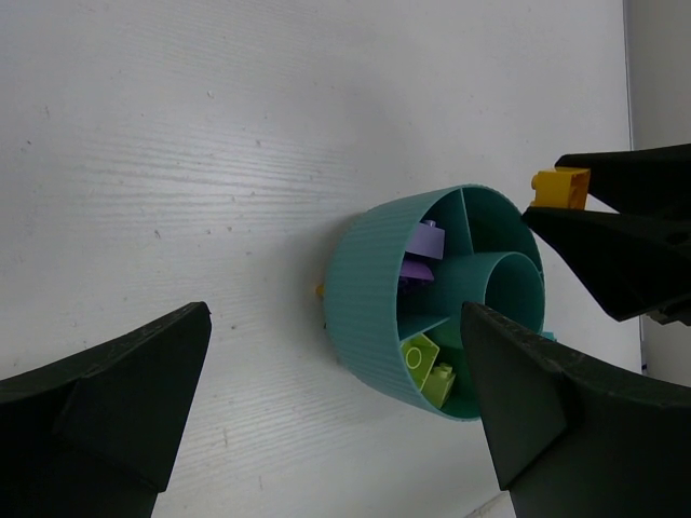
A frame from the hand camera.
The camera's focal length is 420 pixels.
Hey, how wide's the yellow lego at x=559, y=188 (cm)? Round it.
The yellow lego at x=559, y=188 has a width of 2 centimeters.
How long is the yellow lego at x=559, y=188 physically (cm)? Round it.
A ruler laid along the yellow lego at x=559, y=188 would read about 3 centimeters.
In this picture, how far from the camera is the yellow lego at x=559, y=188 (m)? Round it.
The yellow lego at x=559, y=188 has a depth from the camera of 0.24 meters.
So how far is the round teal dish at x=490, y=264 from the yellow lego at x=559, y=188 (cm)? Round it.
The distance from the round teal dish at x=490, y=264 to the yellow lego at x=559, y=188 is 6 centimeters.
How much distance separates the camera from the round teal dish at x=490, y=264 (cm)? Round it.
The range from the camera to the round teal dish at x=490, y=264 is 24 centimeters.
